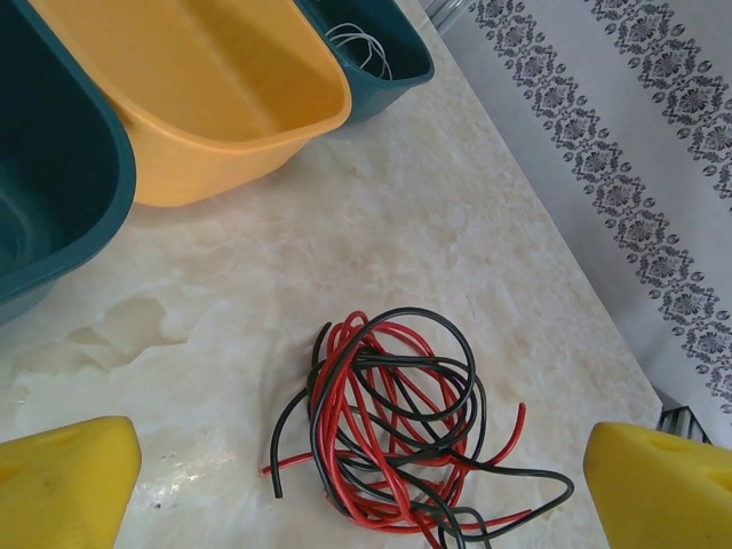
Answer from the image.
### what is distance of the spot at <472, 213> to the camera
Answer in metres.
Maybe 0.467 m.

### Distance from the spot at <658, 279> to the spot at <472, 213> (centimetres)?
Close to 35.9 cm.

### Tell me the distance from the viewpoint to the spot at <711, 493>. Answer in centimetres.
Looks like 6.4 cm.

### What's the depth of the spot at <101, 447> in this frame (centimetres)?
I'd say 8.3 cm.

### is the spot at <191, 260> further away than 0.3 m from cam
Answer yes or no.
no

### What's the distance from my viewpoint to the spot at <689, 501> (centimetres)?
Estimated at 6.7 cm.

